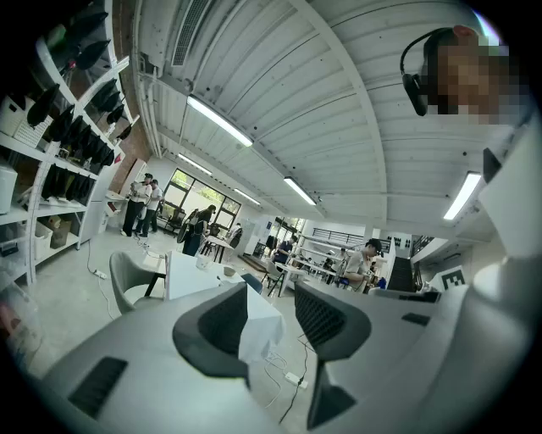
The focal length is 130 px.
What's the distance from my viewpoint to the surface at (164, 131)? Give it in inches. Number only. 100
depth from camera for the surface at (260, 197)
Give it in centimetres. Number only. 468
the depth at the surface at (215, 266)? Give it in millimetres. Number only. 1045
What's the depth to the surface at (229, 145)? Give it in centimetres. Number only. 270
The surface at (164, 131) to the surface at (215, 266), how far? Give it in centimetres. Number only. 405
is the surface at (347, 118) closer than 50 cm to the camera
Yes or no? No.
